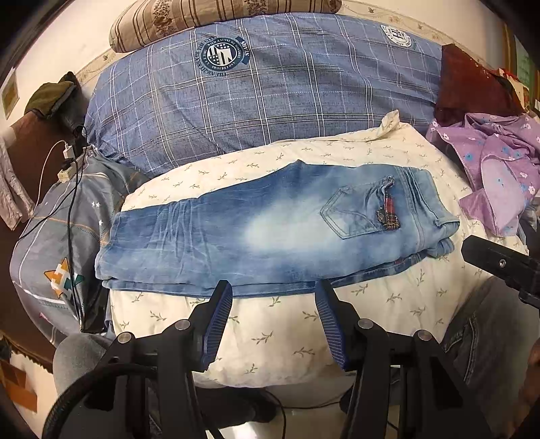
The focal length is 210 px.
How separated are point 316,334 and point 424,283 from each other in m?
0.204

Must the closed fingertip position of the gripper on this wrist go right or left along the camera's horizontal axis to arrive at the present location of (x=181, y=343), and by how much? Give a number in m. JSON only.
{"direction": "left", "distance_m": 0.034}

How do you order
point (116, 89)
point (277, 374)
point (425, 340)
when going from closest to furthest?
point (425, 340) < point (277, 374) < point (116, 89)

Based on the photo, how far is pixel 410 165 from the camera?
43.4 cm

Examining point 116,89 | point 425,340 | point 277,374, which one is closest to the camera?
point 425,340

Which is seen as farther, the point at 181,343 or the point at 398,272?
the point at 398,272

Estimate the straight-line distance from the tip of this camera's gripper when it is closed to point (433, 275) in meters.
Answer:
0.327

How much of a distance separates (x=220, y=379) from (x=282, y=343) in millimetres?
124

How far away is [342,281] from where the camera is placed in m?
0.313

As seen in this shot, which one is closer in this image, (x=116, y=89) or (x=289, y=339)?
(x=289, y=339)

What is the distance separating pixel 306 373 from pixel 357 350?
26.4 cm

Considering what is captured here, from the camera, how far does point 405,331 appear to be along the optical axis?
24.6 cm

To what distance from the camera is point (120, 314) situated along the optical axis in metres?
0.331

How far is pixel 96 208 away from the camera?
50.6 cm

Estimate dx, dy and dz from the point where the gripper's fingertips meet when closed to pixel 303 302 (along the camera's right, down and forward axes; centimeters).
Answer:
(5.3, 8.2, 18.4)

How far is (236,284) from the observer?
1.085 feet

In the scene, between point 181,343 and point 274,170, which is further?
point 274,170

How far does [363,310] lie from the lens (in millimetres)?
282

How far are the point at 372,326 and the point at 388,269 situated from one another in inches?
10.69

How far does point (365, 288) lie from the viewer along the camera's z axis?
0.994 feet

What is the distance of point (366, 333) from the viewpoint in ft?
0.228

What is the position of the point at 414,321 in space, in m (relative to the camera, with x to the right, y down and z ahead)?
(0.229, 0.147, 0.251)

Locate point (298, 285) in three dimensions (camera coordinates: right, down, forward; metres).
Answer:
(0.044, 0.091, 0.322)

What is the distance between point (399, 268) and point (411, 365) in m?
0.294

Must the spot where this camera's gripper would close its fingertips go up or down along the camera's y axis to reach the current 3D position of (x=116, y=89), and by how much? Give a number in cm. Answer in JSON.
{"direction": "up", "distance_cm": 50.6}

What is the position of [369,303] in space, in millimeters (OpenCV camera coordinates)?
(155, 117, 287)

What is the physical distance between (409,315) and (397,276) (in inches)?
2.81
